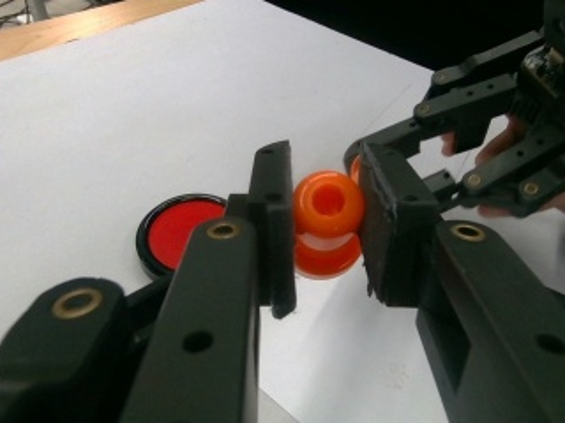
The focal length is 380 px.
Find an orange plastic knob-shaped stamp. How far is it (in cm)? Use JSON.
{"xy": [327, 198], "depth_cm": 10.1}
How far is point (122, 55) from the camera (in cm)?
37.6
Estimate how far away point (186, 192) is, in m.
0.267
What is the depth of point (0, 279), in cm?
20.2
